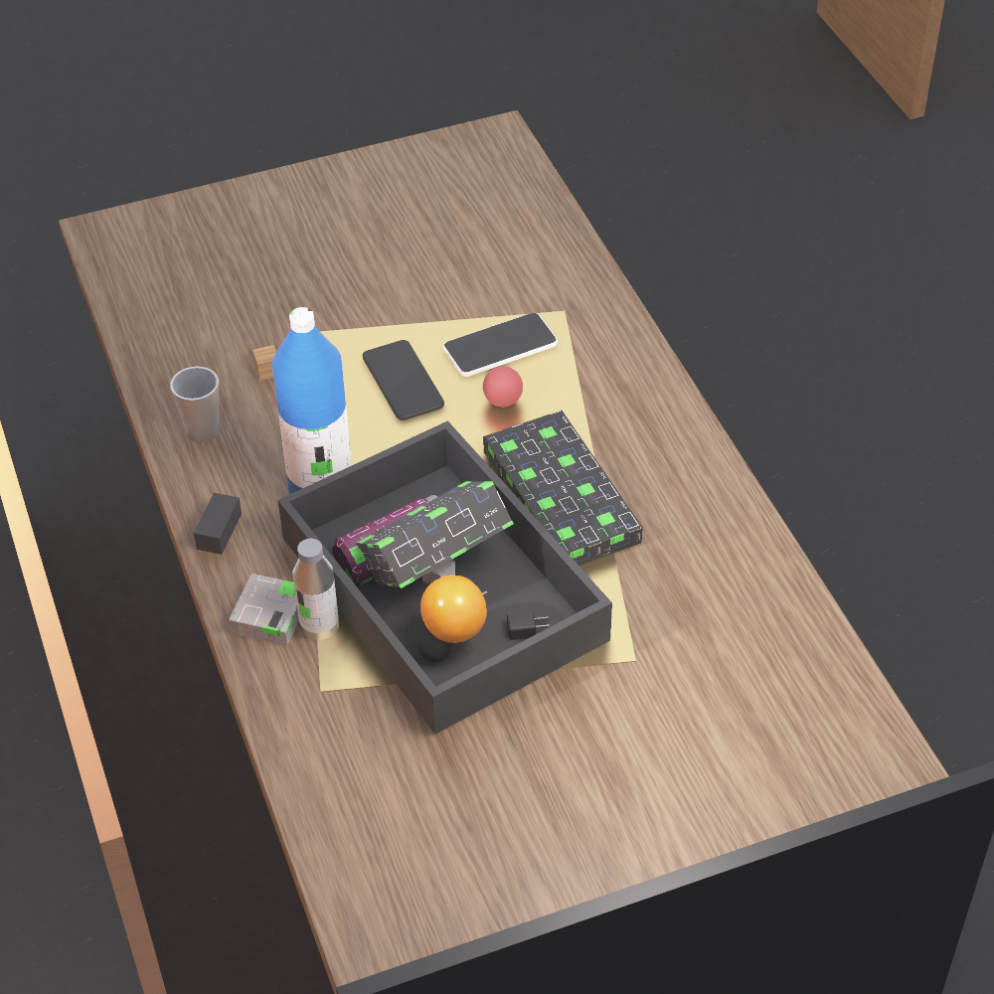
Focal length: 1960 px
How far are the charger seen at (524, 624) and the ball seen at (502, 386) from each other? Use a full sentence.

The distance of the charger seen at (524, 624) from the ball seen at (502, 386) is about 0.41 m.

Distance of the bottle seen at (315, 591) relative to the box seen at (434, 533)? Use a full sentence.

The distance of the box seen at (434, 533) from the bottle seen at (315, 591) is about 0.16 m.

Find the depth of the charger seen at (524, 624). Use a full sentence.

The charger seen at (524, 624) appears at a camera distance of 2.45 m.

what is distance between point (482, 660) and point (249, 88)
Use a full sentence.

From point (482, 660) to point (249, 88) it is 2.26 m.

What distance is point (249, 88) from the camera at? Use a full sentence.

Point (249, 88) is at a depth of 4.35 m.

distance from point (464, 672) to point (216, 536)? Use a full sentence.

The direct distance between point (464, 672) and point (216, 536) works out to 0.42 m.

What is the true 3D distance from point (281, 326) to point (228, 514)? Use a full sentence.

The real-world distance between point (281, 326) and point (228, 514) is approximately 0.40 m.

